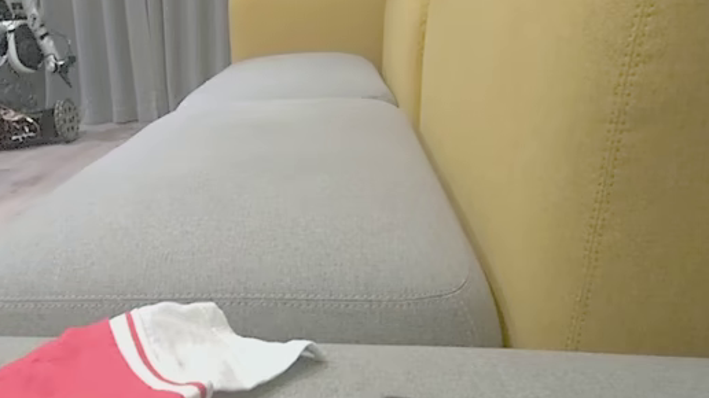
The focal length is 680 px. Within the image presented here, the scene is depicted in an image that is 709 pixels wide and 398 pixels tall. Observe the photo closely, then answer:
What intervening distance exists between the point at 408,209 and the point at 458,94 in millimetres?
311

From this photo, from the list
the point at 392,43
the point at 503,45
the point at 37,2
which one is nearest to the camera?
the point at 503,45

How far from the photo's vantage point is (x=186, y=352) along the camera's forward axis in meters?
0.35

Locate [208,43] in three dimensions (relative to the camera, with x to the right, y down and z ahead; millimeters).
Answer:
(-762, -791, 3699)

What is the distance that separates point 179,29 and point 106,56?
1.355 ft

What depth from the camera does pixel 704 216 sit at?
0.51 m

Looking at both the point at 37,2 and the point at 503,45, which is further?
the point at 37,2

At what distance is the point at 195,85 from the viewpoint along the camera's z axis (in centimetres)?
373.9

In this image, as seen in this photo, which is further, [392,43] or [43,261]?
[392,43]

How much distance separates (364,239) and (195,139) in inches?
20.13

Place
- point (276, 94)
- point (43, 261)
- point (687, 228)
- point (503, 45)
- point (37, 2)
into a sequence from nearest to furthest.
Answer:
point (687, 228) < point (43, 261) < point (503, 45) < point (276, 94) < point (37, 2)

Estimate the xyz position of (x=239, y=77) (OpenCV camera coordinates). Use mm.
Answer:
(-342, -352, 2108)

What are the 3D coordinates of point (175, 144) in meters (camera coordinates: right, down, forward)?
(-0.275, -0.085, 1.064)

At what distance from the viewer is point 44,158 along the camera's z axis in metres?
2.87

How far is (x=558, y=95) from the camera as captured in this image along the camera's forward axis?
57.4 cm

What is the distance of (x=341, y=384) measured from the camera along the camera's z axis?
1.155 feet

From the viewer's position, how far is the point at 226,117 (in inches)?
51.43

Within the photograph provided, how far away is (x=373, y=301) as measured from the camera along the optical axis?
59.3 cm

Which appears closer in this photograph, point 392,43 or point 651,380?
point 651,380

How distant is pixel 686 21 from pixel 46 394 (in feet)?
1.45

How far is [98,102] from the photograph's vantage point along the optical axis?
12.195 ft

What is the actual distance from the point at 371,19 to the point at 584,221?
7.701ft

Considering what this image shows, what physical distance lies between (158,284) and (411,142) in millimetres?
659
